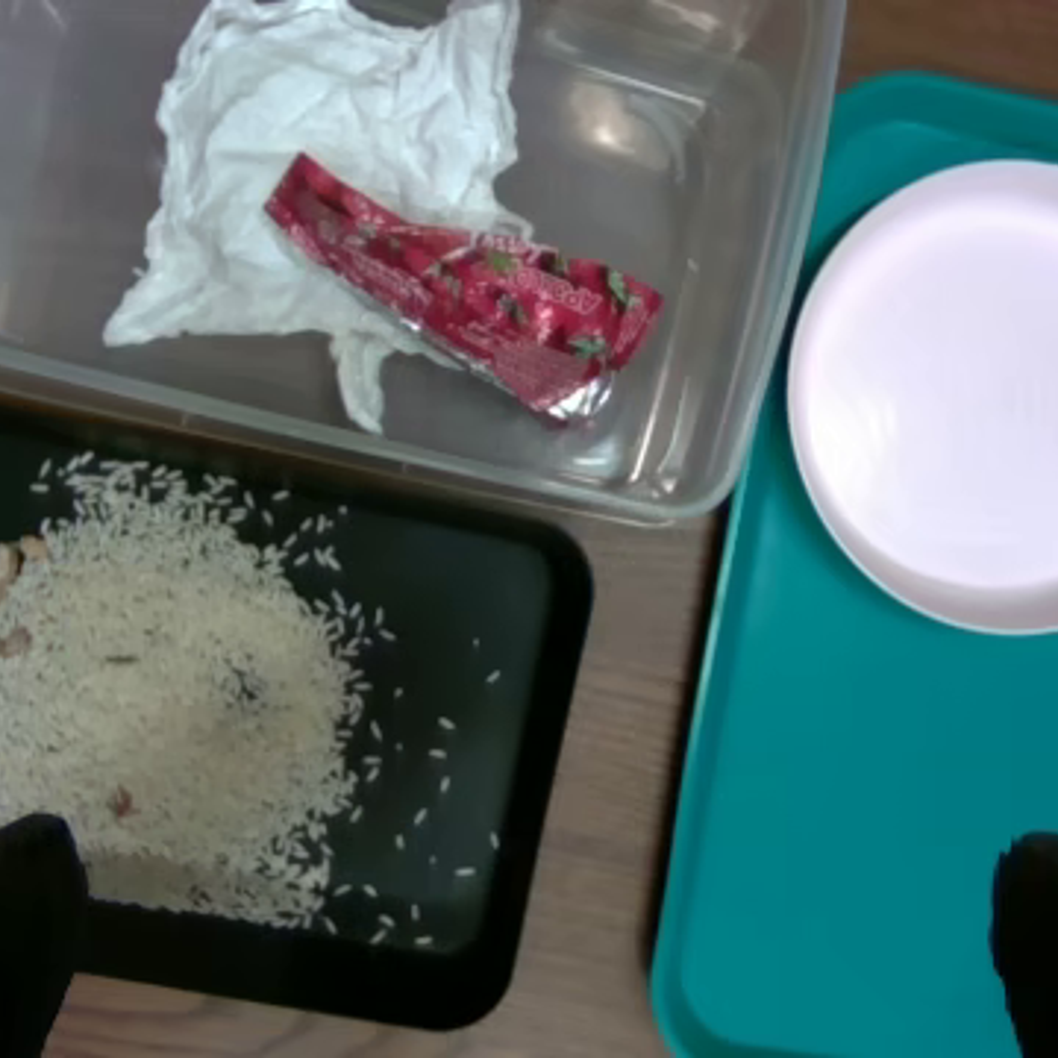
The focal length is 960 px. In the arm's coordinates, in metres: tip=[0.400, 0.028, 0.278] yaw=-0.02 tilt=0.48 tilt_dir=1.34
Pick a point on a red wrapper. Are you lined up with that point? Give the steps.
Red wrapper: pixel (545, 318)
Going straight down, the gripper lands at: (465, 627)
Gap right in the image ≈ 0.027 m
Gap up in the image ≈ 0.113 m
Image right, in the arm's axes = (cos(yaw), sin(yaw)) = (cos(-0.02), sin(-0.02)) = (1.000, -0.020)
Image up, in the arm's axes = (-sin(yaw), cos(yaw)) = (0.020, 1.000)
Move = gap right × image right + gap up × image up = 0.027 × (1.000, -0.020) + 0.113 × (0.020, 1.000) = (0.029, 0.112) m
Goal = tip + move = (0.400, 0.028) + (0.029, 0.112) = (0.429, 0.140) m
Distance to move = √(0.029² + 0.112²) = 0.116 m
Lined up (within 0.02 m)? 0.116 ≥ 0.02, so no
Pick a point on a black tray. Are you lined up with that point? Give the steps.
Black tray: pixel (477, 574)
Going straight down, the gripper lands at: (465, 627)
Gap right in the image ≈ 0.005 m
Gap up in the image ≈ 0.021 m
Image right, in the arm's axes = (cos(yaw), sin(yaw)) = (cos(-0.02), sin(-0.02)) = (1.000, -0.020)
Image up, in the arm's axes = (-sin(yaw), cos(yaw)) = (0.020, 1.000)
Move = gap right × image right + gap up × image up = 0.005 × (1.000, -0.020) + 0.021 × (0.020, 1.000) = (0.005, 0.021) m
Goal = tip + move = (0.400, 0.028) + (0.005, 0.021) = (0.405, 0.049) m
Distance to move = √(0.005² + 0.021²) = 0.022 m
Lined up (within 0.02 m)? 0.022 ≥ 0.02, so no
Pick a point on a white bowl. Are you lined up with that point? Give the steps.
White bowl: pixel (1015, 371)
Going straight down, the gripper lands at: (465, 627)
Gap right in the image ≈ 0.225 m
Gap up in the image ≈ 0.106 m
Image right, in the arm's axes = (cos(yaw), sin(yaw)) = (cos(-0.02), sin(-0.02)) = (1.000, -0.020)
Image up, in the arm's axes = (-sin(yaw), cos(yaw)) = (0.020, 1.000)
Move = gap right × image right + gap up × image up = 0.225 × (1.000, -0.020) + 0.106 × (0.020, 1.000) = (0.227, 0.101) m
Goal = tip + move = (0.400, 0.028) + (0.227, 0.101) = (0.627, 0.129) m
Distance to move = √(0.227² + 0.101²) = 0.248 m
Lined up (within 0.02 m)? 0.248 ≥ 0.02, so no
